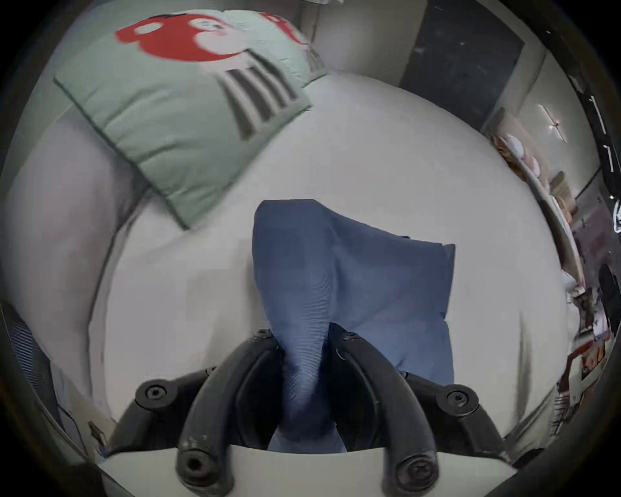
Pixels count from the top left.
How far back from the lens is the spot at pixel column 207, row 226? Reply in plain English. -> It's roughly 0.198 metres from the lens.
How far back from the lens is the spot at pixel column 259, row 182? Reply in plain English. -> It's roughly 0.235 metres from the lens.
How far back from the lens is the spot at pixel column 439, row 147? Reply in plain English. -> It's roughly 0.378 metres from the lens.
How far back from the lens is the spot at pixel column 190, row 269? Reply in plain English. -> It's roughly 0.173 metres from the lens.
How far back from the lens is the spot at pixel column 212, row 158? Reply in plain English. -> It's roughly 0.179 metres from the lens.
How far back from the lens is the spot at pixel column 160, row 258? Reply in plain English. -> It's roughly 0.173 metres from the lens.
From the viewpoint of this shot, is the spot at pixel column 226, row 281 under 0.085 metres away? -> no
